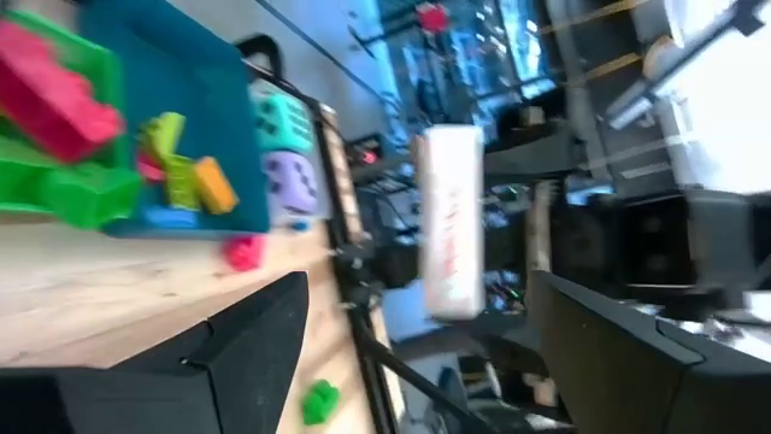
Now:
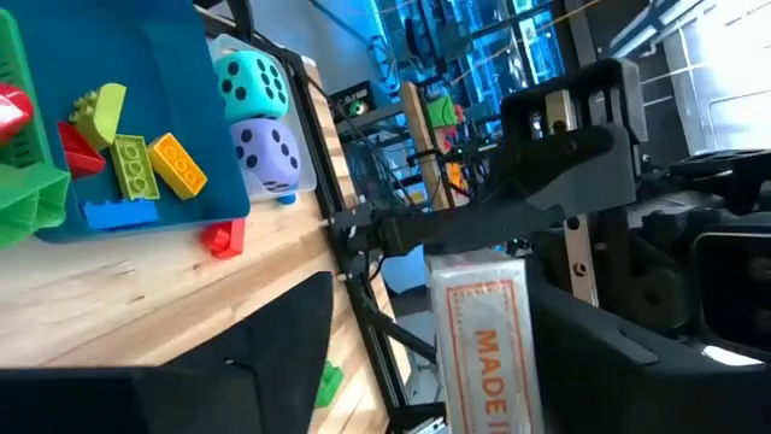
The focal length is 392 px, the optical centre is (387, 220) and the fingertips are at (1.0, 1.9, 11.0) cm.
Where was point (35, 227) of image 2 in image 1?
[113, 216]
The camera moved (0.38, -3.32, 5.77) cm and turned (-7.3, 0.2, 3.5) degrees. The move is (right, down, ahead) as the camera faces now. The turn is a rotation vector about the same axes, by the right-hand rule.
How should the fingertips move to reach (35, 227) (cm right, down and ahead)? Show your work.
In image 1: (113, 216)
Lens distortion: small
Corrected for the turn = (113, 216) rotated by (7.3, -0.2, -3.5) degrees = (108, 183)
Disparity in x = 108 - 35 = 73 px
Pixels from centre = 108 - 387 = -279 px
Depth = (focal length · move right - pixels from centre · move ahead) / disparity = (392 · 0.38 - (-279) · 5.77) / 73 = (148.96 - (-1609.83)) / 73 = 1758.79 / 73 = 24.1 cm
Right of the camera ≈ -22.0 cm
Down from the camera ≈ 0.4 cm
Offset = (right, down, depth) - fingertips = (-22.0, 0.4, 24.1) - (1.0, 1.9, 11.0) = (-23.0, -1.5, 13.1) cm
Would the fingertips close on that exact spot? no
